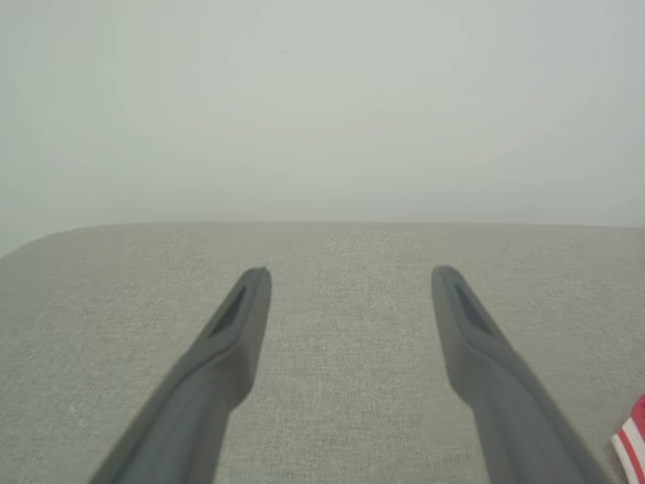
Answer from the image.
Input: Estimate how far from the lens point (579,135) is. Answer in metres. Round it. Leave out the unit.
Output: 0.55
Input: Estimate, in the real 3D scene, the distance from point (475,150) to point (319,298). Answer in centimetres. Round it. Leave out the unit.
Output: 38
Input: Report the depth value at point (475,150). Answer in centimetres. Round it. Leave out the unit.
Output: 58
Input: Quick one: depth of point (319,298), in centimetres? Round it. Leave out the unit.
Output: 34
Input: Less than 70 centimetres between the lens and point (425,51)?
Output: Yep
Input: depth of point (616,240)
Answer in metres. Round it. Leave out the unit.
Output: 0.40
